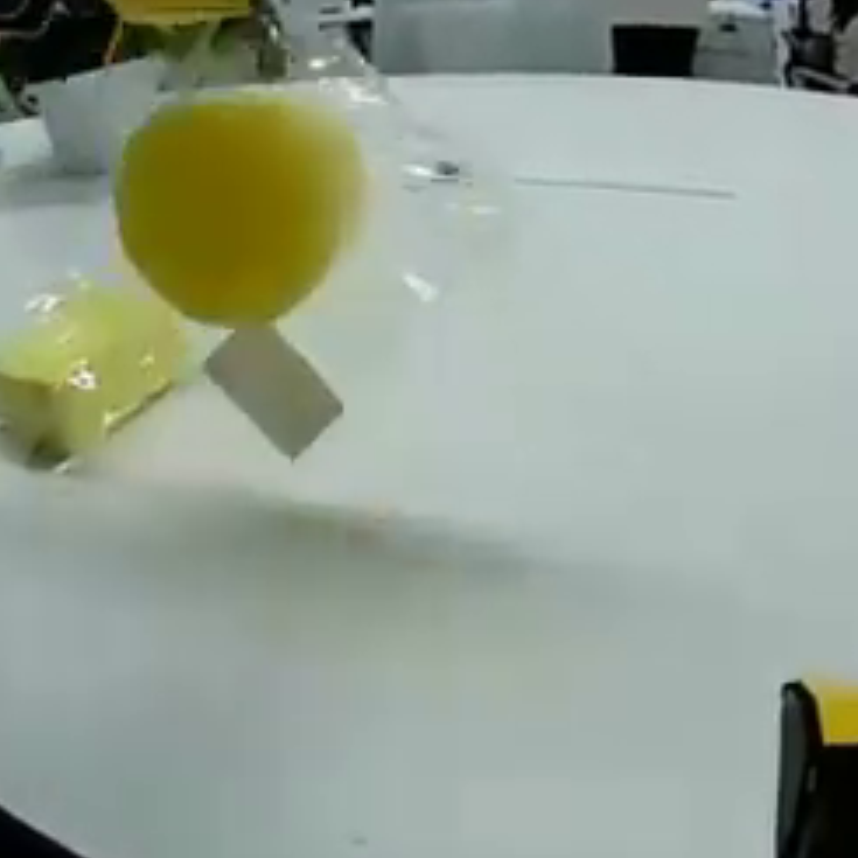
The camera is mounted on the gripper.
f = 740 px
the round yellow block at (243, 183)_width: 0.074 meters
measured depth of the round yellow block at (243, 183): 0.204 meters
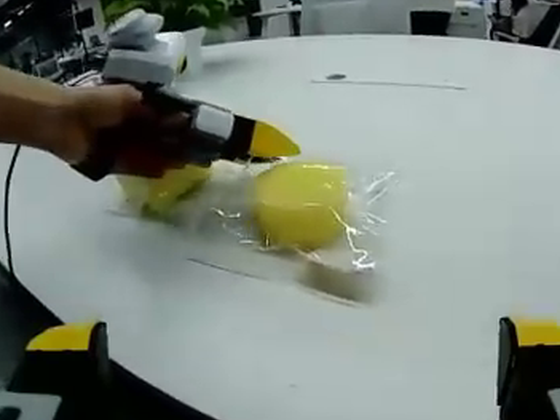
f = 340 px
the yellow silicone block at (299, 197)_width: 0.067 meters
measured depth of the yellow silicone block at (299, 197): 0.247 meters
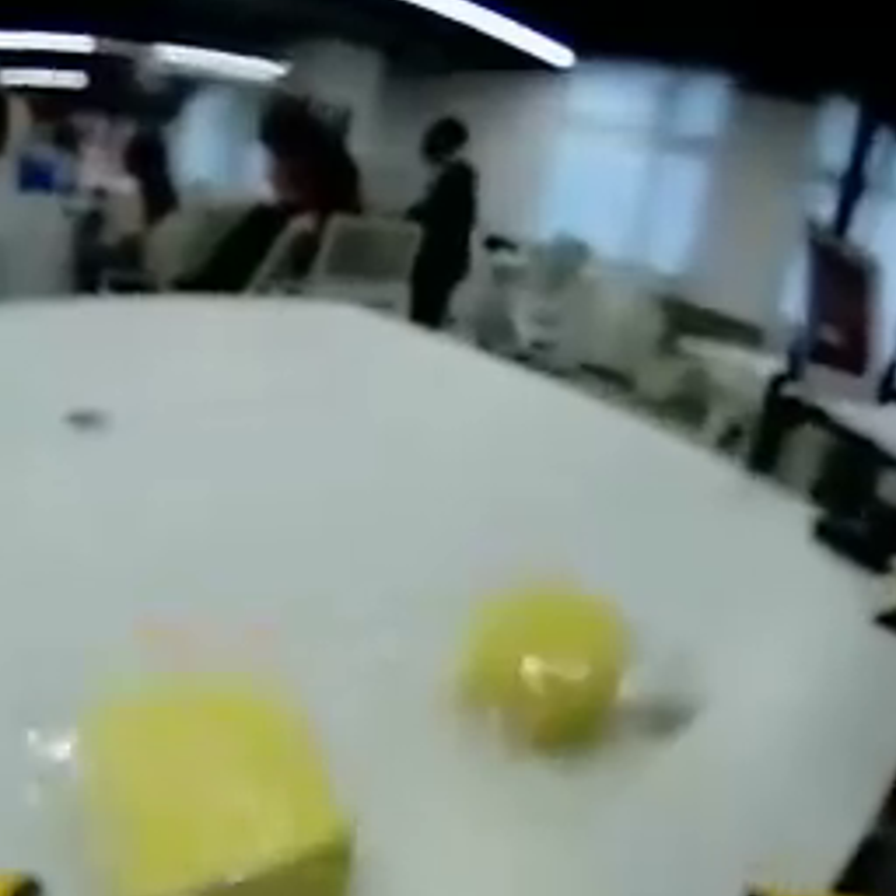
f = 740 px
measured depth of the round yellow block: 0.318 meters
